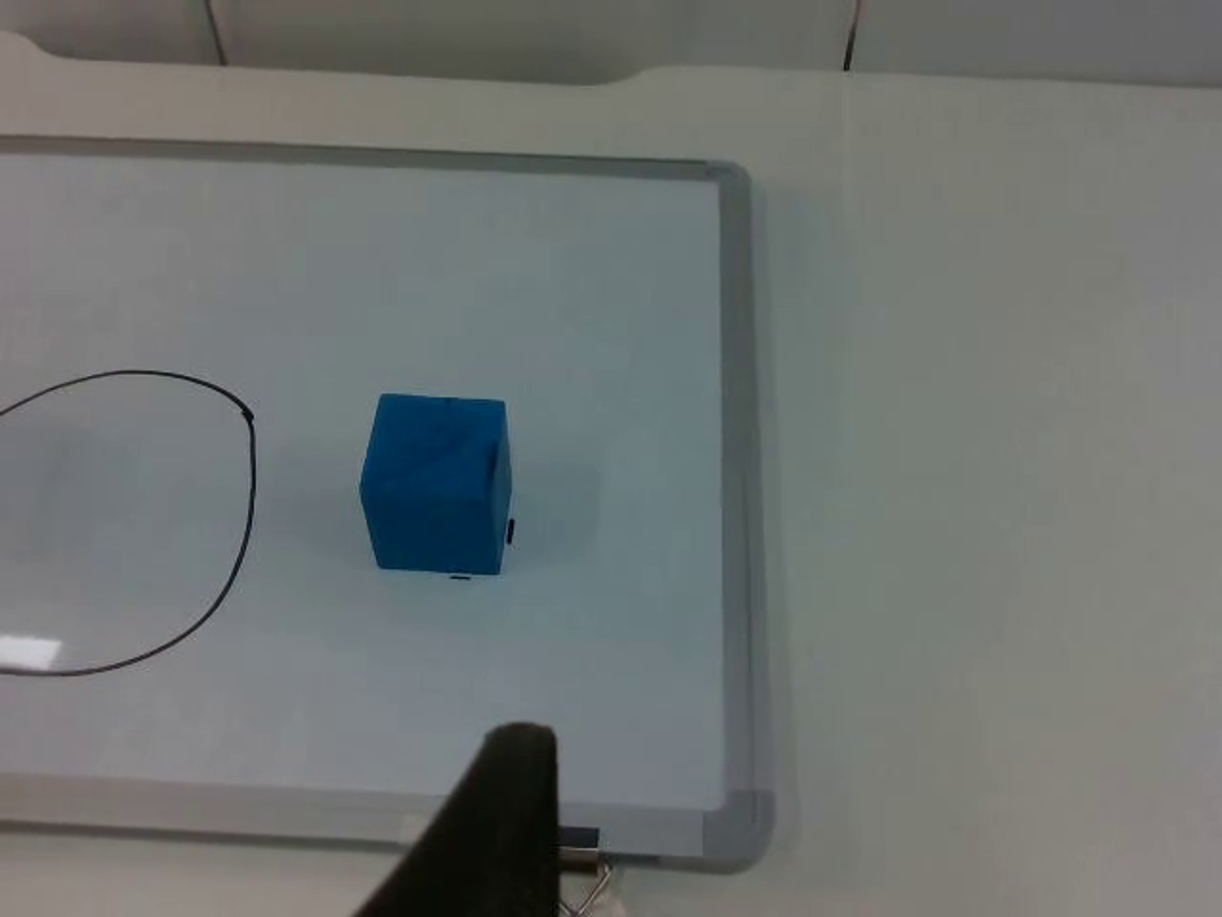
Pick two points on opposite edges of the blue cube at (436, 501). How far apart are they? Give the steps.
Physical size ≈ 6.8 cm
Opposite edges: (432, 572), (442, 399)
Size in pixels = √((442 - 432)² + (572 - 399)²) = 173 px
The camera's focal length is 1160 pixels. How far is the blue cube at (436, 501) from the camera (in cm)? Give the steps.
Distance from the camera = focal length × physical size / size in pixels = 1160 × 6.8 / 173 = 45.6 cm
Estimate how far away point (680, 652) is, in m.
0.440
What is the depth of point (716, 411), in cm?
52.1
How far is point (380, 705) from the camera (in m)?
0.425
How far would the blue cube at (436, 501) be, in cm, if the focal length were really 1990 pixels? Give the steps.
Distance from the camera = focal length × physical size / size in pixels = 1990 × 6.8 / 173 = 78.2 cm
